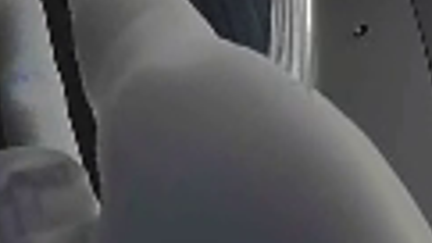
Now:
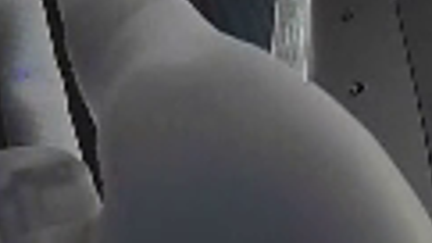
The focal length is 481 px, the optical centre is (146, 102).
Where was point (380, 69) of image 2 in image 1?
[382, 8]
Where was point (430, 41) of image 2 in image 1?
out of view
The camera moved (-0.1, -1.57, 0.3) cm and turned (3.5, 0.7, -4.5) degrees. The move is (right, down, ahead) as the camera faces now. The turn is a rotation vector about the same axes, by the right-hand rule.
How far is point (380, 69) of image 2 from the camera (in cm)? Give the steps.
In image 1: (382, 8)
Lens distortion: too large to triangulate
Depth by eye ~ 230.5 cm
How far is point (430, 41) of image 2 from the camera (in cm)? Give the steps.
In image 1: out of view, so can't triangulate
Depth by eye ~ 226.7 cm
